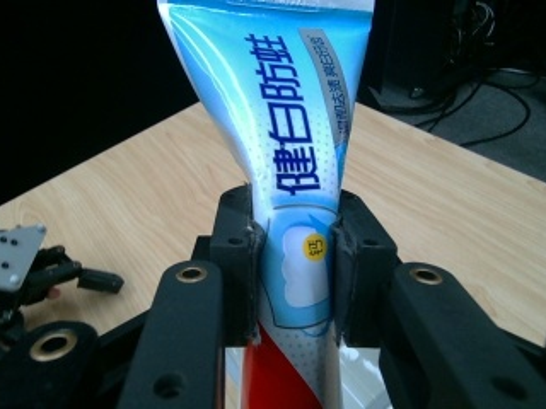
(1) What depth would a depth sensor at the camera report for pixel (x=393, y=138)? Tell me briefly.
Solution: From the lens, pixel (x=393, y=138) is about 0.482 meters away.
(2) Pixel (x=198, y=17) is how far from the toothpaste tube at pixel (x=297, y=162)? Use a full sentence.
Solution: Between the toothpaste tube at pixel (x=297, y=162) and pixel (x=198, y=17), the distance is 0.043 meters.
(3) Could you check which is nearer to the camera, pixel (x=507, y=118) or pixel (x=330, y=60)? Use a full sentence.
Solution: Between pixel (x=507, y=118) and pixel (x=330, y=60), the one more in the foreground is pixel (x=330, y=60).
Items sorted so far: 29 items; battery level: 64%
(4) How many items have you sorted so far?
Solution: 29 items
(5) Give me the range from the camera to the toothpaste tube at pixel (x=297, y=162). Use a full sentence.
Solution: By my estimate, the toothpaste tube at pixel (x=297, y=162) is 0.090 meters from the camera.
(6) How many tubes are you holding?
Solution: I am holding one tube.
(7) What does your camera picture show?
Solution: It shows a blue, white and red toothpaste tube held between black gripper jaws above a light wooden table.
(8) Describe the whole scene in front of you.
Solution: My two black gripper fingers are holding a mostly blue and white tube with Chinese writing on it, with some red near the bottom. Below it is a light wood-grain table, and part of another mechanical device is visible at the left. The background is dark, with black cables on the floor at the upper right.
